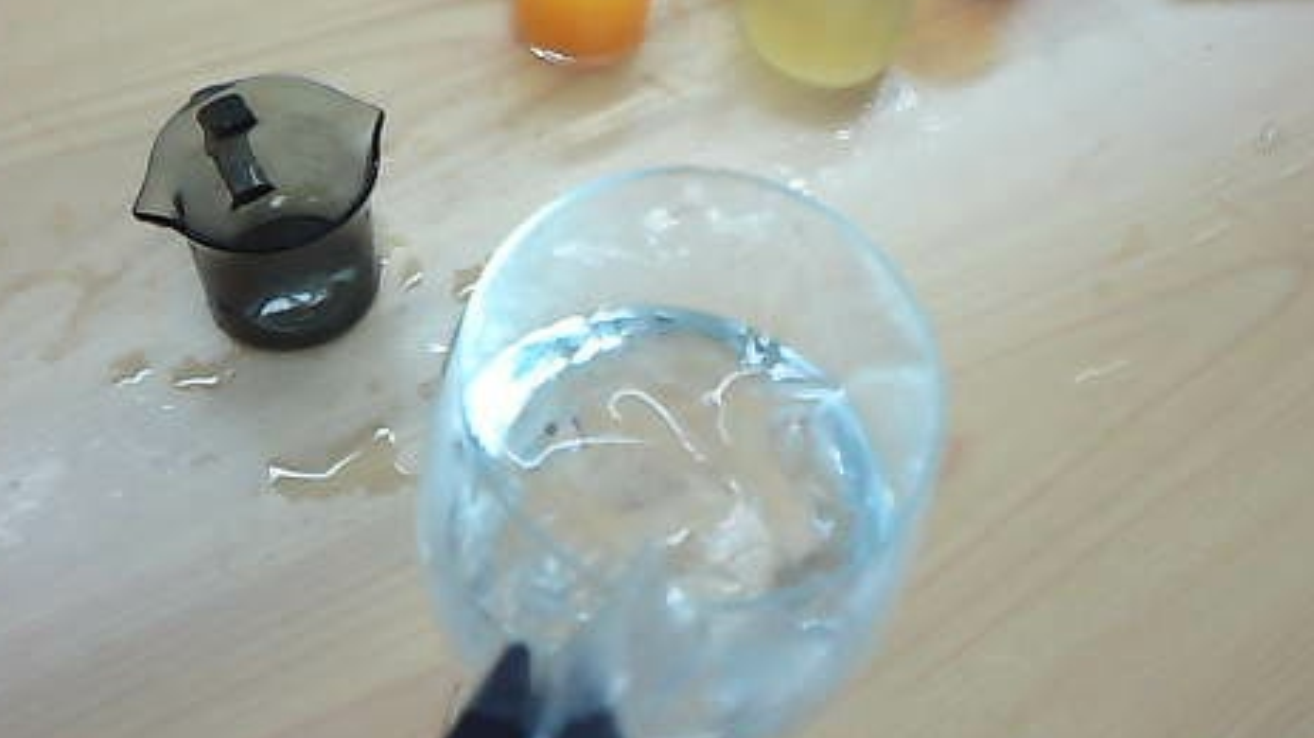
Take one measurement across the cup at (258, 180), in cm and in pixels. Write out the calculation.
Physical size ~ 7.7 cm
Opposite edges: (253, 343), (262, 77)
Apparent size = sqrt((262 - 253)**2 + (343 - 77)**2) = 266 px
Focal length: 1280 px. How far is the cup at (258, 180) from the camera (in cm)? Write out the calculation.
Depth = focal length * physical size / apparent size = 1280 * 7.7 / 266 = 37.1 cm
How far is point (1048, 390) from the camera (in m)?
0.40
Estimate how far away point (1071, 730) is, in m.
0.34
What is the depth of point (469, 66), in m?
0.45
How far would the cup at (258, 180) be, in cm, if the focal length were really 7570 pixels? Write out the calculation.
Depth = focal length * physical size / apparent size = 7570 * 7.7 / 266 = 219.1 cm
